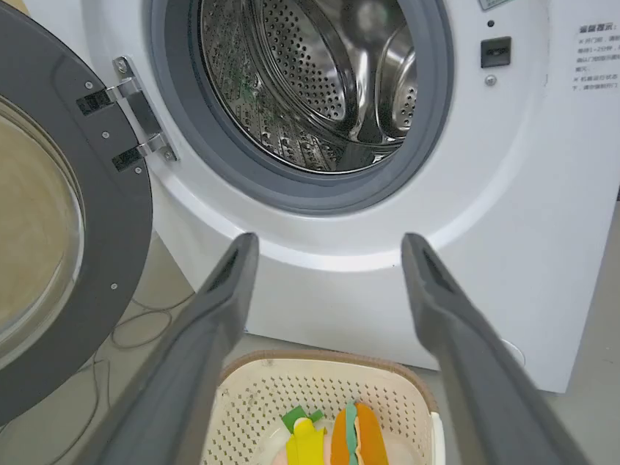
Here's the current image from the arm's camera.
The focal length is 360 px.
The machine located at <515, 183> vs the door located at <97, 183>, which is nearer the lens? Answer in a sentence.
Out of the machine located at <515, 183> and the door located at <97, 183>, closest to the camera is the machine.
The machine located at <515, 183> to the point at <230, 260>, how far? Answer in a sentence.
The point at <230, 260> lies at a distance from the machine located at <515, 183> of about 30.5 cm.
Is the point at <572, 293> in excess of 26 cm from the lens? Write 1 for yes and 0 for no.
1
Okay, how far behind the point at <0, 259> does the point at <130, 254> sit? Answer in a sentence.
The point at <130, 254> is farther from the camera than the point at <0, 259> by 9.6 cm.
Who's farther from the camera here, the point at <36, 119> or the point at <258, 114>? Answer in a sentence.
In this photo, of the point at <36, 119> and the point at <258, 114>, the more distant one is the point at <258, 114>.
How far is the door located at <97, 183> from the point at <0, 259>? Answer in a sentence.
A string stretched from the door located at <97, 183> to the point at <0, 259> would measure 12.4 cm.
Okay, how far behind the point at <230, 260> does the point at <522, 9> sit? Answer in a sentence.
Subtracting the depth of the point at <230, 260> from that of the point at <522, 9> gives 14.9 cm.
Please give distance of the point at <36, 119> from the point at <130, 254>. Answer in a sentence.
The point at <130, 254> lies at a distance from the point at <36, 119> of about 18.5 cm.
